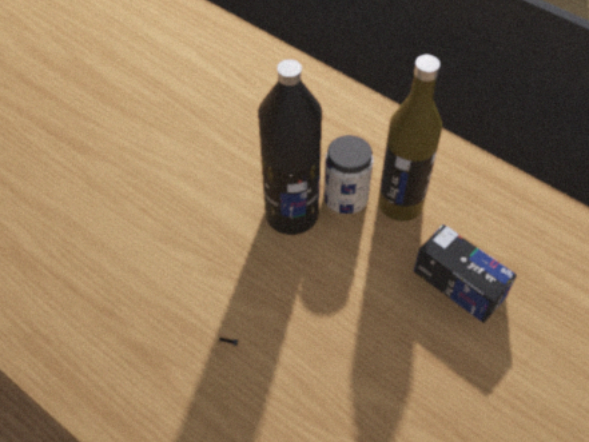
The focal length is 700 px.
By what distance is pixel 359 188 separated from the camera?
3.562 ft

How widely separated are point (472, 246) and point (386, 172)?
16.9cm

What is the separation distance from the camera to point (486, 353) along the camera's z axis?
99.5 cm

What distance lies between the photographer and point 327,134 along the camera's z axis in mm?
1241

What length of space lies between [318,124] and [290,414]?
393 mm

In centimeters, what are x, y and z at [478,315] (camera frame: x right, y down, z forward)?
(27.0, 13.9, 101.8)

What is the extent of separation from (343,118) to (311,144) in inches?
12.71

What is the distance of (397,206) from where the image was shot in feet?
3.611

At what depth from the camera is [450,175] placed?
3.888 feet

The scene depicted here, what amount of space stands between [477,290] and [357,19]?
740mm

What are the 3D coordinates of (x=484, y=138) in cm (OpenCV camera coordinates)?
(40.1, -17.5, 147.1)

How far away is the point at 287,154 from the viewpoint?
0.957 meters

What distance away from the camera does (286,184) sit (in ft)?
3.322

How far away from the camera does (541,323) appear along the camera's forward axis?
1021mm

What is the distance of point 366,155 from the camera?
1058 millimetres

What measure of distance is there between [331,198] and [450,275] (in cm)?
23.0

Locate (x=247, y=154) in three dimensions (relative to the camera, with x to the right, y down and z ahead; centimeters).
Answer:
(-8.0, -11.5, 121.5)
